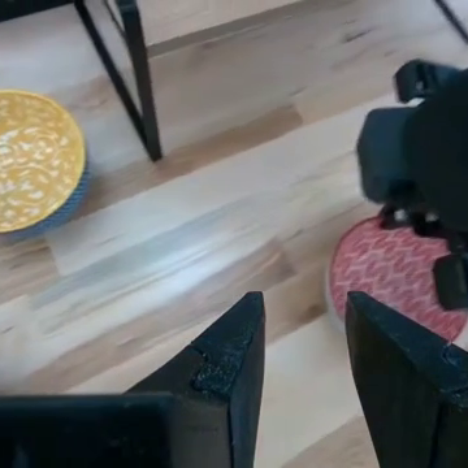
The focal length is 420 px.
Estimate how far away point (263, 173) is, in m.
0.417
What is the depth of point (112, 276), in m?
0.370
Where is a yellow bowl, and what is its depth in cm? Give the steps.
Location: (1, 159)
Endpoints: (1, 91), (1, 233)
Span in the image = 233 - 91 = 142 px
Physical span ≈ 11.5 cm
Depth = focal length · physical span / span in the image = 420 · 11.5 / 142 = 34.0 cm
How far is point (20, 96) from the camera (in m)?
0.341
